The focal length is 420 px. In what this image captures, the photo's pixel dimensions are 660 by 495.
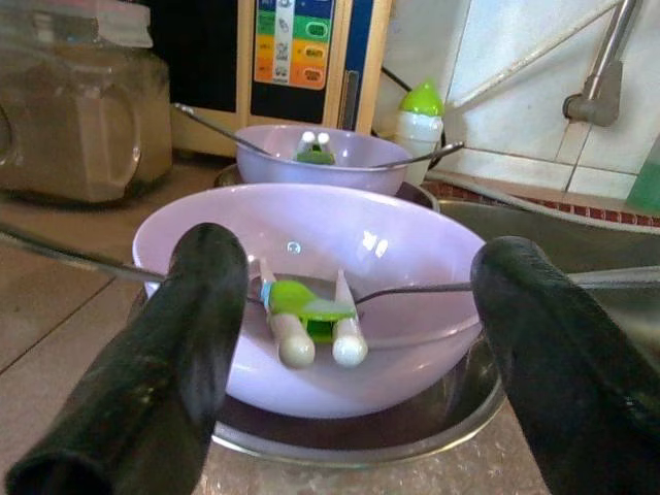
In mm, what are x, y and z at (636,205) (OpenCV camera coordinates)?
(388, -53, 526)

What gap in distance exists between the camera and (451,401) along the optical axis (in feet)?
0.598

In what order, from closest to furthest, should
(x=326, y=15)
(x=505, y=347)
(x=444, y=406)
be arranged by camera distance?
(x=505, y=347) → (x=444, y=406) → (x=326, y=15)

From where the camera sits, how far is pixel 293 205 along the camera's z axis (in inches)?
9.17

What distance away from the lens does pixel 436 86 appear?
0.524 m

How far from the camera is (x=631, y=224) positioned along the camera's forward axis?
497 mm

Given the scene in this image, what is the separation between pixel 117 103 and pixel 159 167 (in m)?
0.070

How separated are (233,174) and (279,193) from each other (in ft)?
0.316

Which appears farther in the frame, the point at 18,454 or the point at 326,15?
the point at 326,15

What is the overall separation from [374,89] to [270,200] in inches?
8.38

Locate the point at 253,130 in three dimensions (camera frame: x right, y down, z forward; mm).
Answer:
(-65, -97, 349)

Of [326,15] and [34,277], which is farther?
[326,15]

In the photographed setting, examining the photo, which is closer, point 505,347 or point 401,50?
point 505,347

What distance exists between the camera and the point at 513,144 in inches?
21.48

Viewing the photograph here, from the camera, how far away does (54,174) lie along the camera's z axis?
293 millimetres

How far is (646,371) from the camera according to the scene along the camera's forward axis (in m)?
0.057

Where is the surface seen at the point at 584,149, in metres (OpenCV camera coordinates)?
(0.331, -0.128, 0.542)

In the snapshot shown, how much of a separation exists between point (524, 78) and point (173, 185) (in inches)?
16.99

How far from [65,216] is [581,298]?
332 millimetres

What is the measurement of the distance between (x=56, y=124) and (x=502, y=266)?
0.302 m

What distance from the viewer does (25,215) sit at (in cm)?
29.6

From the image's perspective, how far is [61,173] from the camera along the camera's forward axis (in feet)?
0.959

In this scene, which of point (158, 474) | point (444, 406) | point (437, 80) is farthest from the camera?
point (437, 80)
